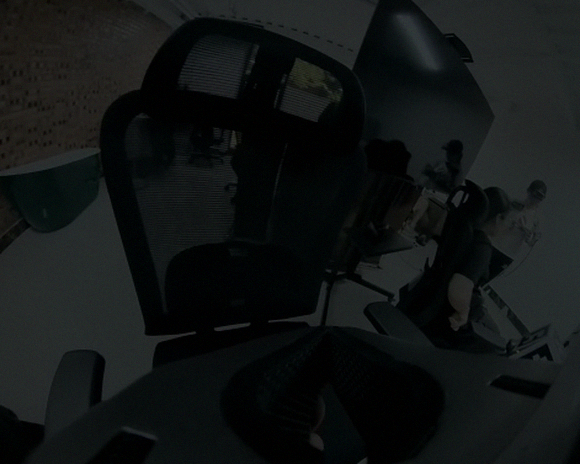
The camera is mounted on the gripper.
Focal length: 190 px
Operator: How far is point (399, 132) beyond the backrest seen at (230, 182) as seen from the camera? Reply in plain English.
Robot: by 35.2 cm
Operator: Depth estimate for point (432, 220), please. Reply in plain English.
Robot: Around 199.3 cm.
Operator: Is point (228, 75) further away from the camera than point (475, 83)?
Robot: no
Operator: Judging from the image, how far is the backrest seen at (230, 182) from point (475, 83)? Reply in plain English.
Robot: Looks like 125.0 cm.
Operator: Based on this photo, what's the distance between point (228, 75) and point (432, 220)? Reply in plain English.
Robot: The distance is about 264.6 cm.
